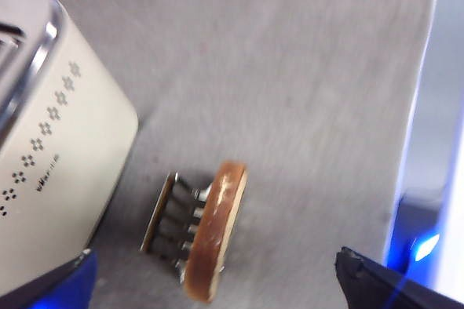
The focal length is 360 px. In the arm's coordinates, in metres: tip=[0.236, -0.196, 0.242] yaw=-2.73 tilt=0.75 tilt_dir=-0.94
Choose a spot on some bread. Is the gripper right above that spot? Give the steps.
Bread: at (214, 229)
Spot straight below the gripper: (267, 300)
Error right in the image ≈ -0.021 m
Error up in the image ≈ 0.037 m
Image right, in the arm's axes = (cos(yaw), sin(yaw)) = (cos(-2.73), sin(-2.73)) = (-0.916, -0.400)
Image up, in the arm's axes = (-sin(yaw), cos(yaw)) = (0.400, -0.916)
Move = error right · image right + error up · image up = -0.021 · (-0.916, -0.400) + 0.037 · (0.400, -0.916) = (0.034, -0.025) m
New position = tip + move = (0.236, -0.196) + (0.034, -0.025) = (0.270, -0.221) m
Length of the move = √(0.034² + (-0.025)²) = 0.042 m
Lined up (within 0.02 m)? 0.042 ≥ 0.02, so no
